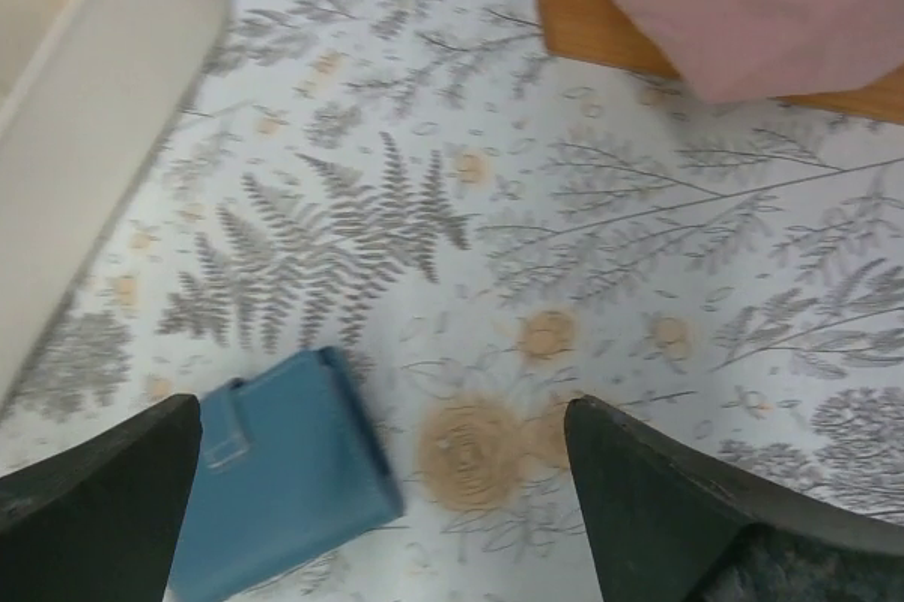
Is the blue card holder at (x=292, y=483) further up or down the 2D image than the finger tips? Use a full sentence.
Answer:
The blue card holder at (x=292, y=483) is further down in the 2D image.
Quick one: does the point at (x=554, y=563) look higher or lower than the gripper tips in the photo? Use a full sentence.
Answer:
In the photo, the point at (x=554, y=563) appears lower than the gripper tips.
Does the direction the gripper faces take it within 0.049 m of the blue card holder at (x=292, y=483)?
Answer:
No
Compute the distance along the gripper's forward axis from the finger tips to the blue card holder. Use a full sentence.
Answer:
The forward distance from the fingertips along the approach axis to the blue card holder is 0.036 m.
